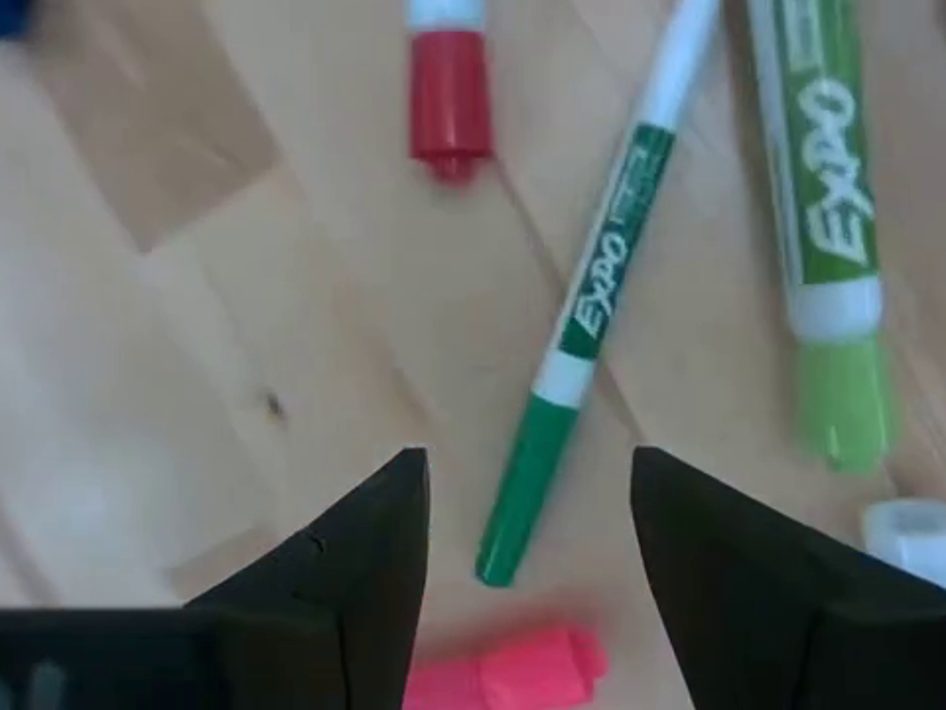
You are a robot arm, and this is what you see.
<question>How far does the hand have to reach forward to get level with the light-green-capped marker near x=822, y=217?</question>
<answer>0.9 in along the approach axis.</answer>
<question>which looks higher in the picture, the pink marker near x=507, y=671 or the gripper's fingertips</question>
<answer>In the picture, the gripper's fingertips appear higher than the pink marker near x=507, y=671.</answer>
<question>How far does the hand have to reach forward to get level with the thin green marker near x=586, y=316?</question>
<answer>1.3 in along the approach axis.</answer>
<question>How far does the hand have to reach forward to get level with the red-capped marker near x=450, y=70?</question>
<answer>1.5 in along the approach axis.</answer>
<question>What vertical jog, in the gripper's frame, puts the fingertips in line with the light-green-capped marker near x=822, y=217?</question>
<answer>It's 1.5 in up.</answer>
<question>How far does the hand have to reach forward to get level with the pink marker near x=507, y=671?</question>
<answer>0.7 in along the approach axis.</answer>
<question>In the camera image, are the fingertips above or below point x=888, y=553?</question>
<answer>The fingertips appear above point x=888, y=553 in the camera image.</answer>
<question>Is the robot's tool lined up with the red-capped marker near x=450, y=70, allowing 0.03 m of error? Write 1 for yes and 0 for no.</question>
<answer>0</answer>
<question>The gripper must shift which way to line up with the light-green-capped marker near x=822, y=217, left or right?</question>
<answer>The answer is right.</answer>
